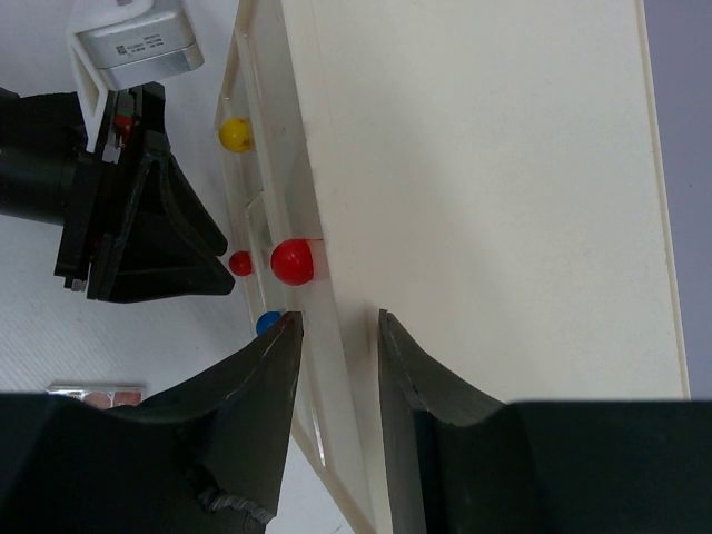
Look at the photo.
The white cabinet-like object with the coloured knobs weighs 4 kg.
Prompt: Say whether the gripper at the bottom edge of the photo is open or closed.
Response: Open

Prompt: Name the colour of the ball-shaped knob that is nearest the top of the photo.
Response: Yellow

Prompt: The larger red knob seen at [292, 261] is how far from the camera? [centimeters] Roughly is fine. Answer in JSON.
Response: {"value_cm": 16}

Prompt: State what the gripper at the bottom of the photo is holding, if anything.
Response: Nothing

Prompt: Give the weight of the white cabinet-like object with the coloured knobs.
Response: It weighs 4 kg.

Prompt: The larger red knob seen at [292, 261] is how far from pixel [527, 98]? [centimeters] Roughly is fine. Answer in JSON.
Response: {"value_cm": 12}

